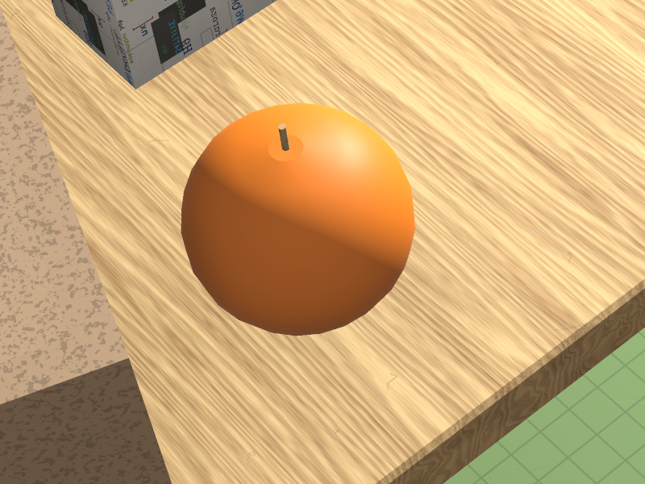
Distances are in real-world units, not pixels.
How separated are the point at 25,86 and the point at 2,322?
0.403ft

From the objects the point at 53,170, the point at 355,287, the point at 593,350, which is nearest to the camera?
the point at 53,170

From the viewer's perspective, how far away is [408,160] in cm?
60.0

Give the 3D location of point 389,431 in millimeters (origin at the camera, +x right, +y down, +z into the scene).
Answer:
(22, 63, 528)

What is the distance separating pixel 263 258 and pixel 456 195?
4.30 inches

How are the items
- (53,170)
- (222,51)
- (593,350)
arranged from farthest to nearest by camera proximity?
(222,51)
(593,350)
(53,170)

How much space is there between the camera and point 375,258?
20.21 inches

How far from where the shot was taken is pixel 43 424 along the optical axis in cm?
41.7

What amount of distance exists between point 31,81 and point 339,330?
7.11 inches

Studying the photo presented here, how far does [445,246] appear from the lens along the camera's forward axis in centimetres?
57.3

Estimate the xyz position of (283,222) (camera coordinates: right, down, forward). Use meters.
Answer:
(-0.012, -0.006, 0.502)

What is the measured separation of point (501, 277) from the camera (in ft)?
1.84

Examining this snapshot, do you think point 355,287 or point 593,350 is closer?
point 355,287

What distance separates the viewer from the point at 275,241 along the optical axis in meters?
0.50

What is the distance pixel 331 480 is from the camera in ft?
1.70

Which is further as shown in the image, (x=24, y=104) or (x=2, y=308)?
(x=2, y=308)

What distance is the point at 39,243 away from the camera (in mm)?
436

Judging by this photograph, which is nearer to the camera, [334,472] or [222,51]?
[334,472]

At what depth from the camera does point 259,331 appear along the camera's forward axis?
0.56m

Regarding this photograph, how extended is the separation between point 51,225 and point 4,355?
0.13 m

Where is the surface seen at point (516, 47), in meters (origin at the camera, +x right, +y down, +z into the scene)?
(0.077, -0.077, 0.631)

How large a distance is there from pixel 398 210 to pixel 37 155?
4.89 inches

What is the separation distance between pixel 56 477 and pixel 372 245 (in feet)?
0.43
